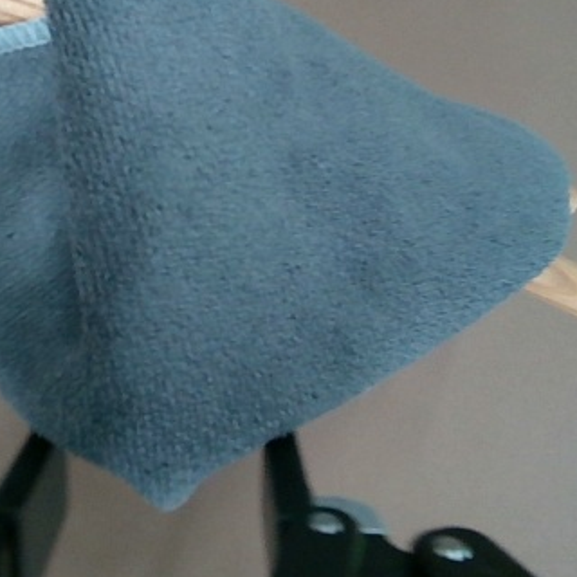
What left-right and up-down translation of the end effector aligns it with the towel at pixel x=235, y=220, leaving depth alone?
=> Right 1.5 cm, then up 6.1 cm.
